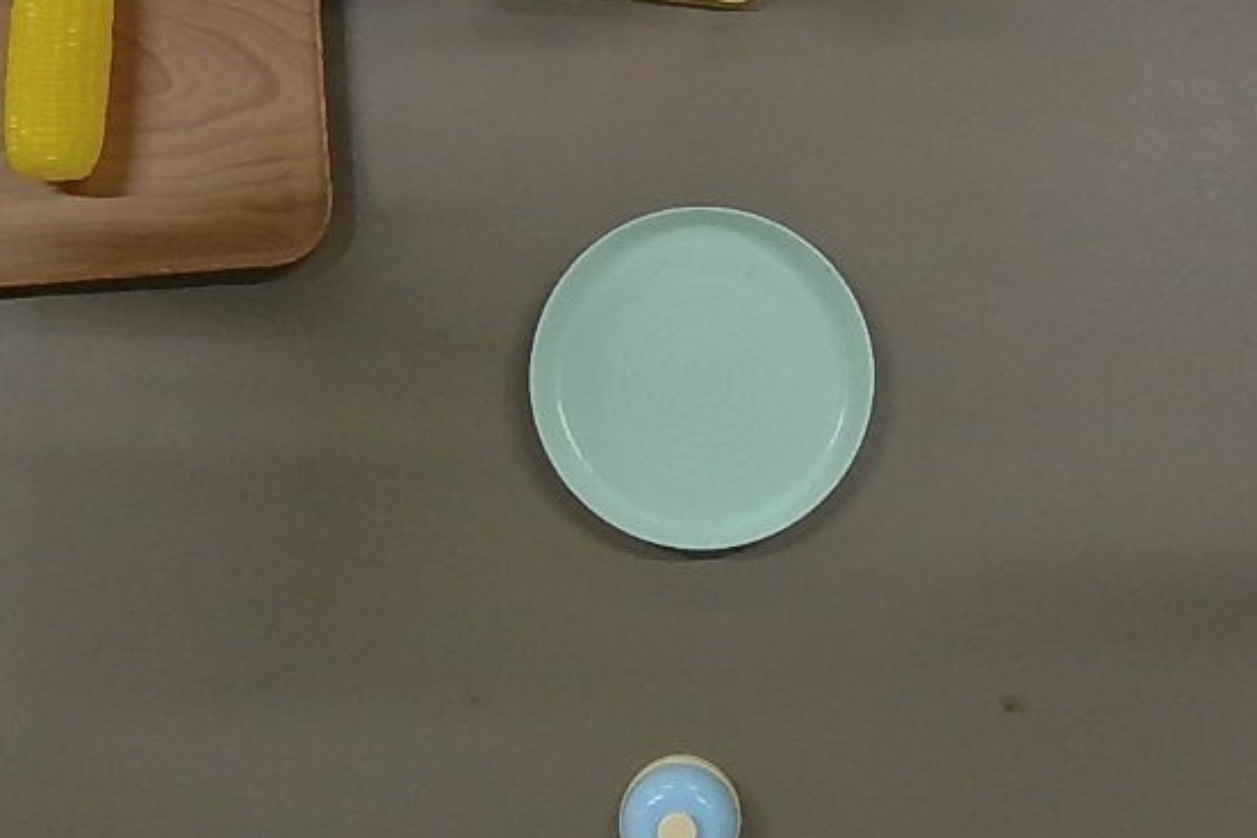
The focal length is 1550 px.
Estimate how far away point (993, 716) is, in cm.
83.8
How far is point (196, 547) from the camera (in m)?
0.842
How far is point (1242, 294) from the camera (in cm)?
85.5
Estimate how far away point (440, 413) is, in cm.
84.8
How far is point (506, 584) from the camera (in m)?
0.842
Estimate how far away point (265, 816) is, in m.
0.831
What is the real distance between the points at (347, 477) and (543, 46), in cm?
26.3
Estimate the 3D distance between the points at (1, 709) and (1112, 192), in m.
0.663
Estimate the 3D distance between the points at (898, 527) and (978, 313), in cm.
12.6
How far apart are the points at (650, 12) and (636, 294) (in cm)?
16.1
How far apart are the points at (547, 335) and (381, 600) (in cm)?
16.9
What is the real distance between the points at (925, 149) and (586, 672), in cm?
34.3
